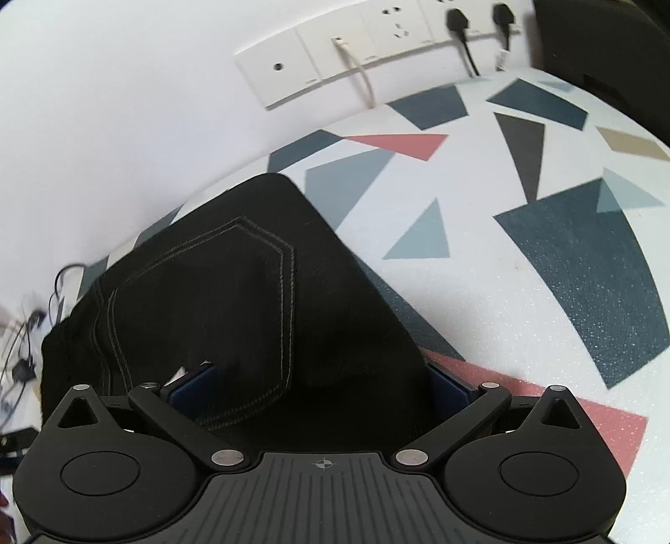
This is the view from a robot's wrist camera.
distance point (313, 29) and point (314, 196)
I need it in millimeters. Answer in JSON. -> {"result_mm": 229}
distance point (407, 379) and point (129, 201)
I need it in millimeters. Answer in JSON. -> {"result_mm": 475}
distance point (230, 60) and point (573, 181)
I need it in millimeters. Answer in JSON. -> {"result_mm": 393}
